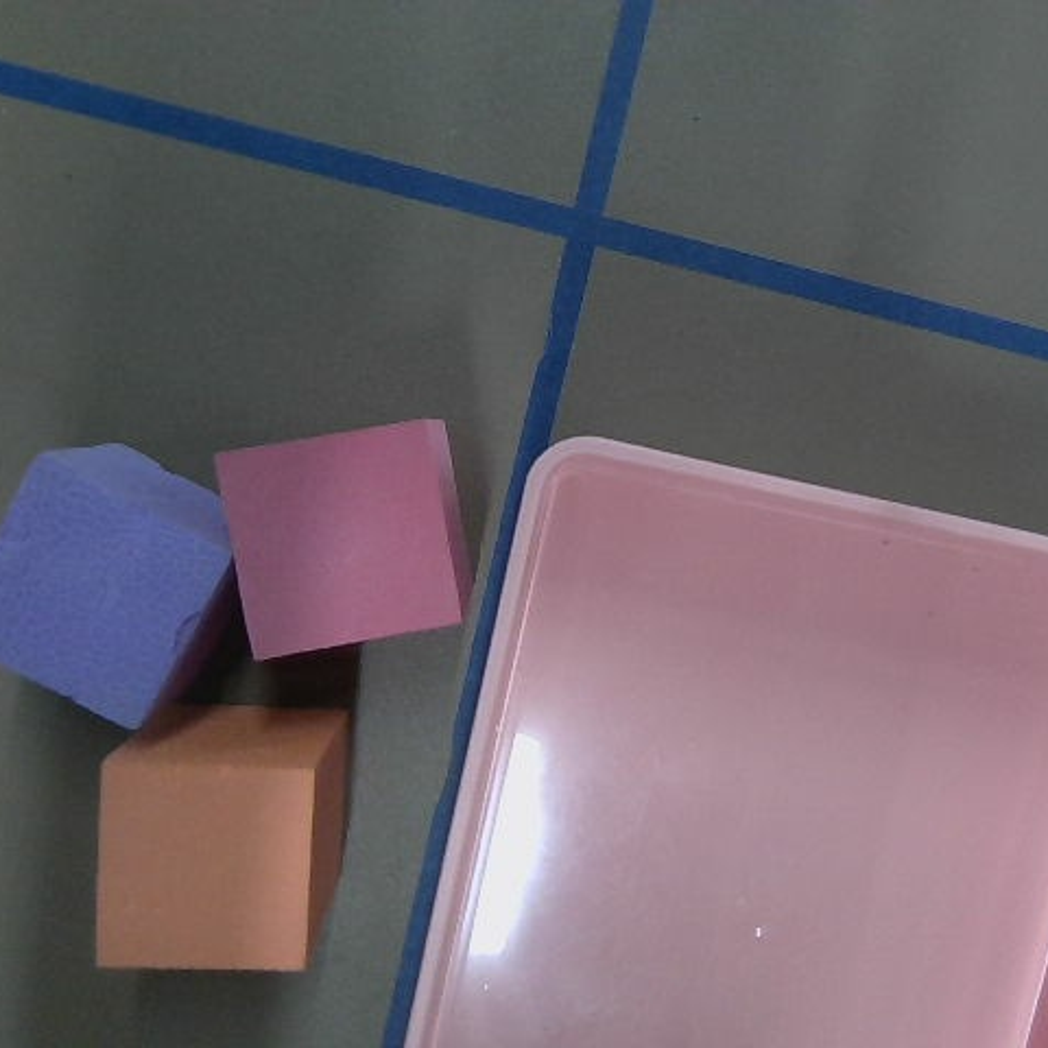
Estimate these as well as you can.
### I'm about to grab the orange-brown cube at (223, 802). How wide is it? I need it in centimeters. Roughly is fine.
7

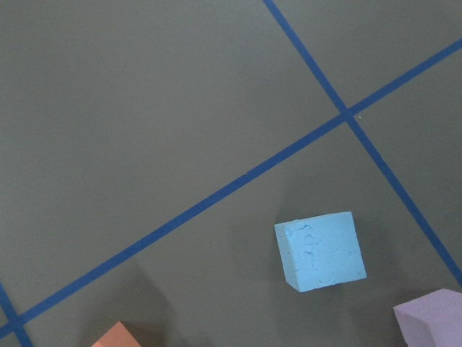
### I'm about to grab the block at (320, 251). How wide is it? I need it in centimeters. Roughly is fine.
7

